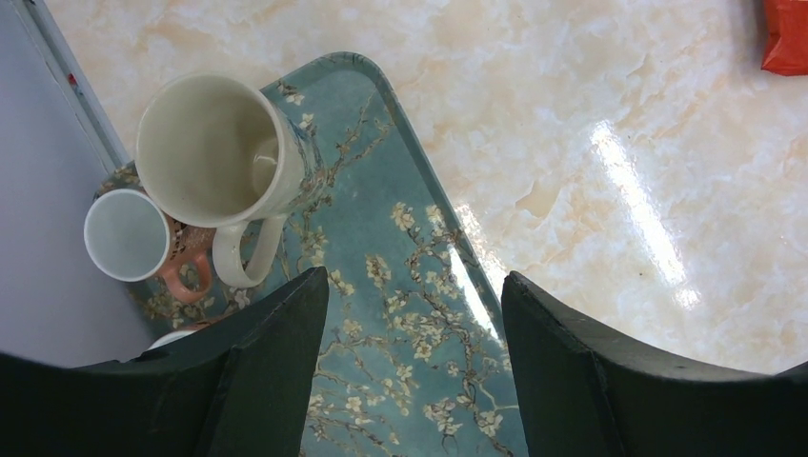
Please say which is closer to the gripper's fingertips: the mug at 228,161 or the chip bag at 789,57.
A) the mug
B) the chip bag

A

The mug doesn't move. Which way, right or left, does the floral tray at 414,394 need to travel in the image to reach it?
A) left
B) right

A

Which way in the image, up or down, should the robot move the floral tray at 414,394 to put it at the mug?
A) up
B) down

A

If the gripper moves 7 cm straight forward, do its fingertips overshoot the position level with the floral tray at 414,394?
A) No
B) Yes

B

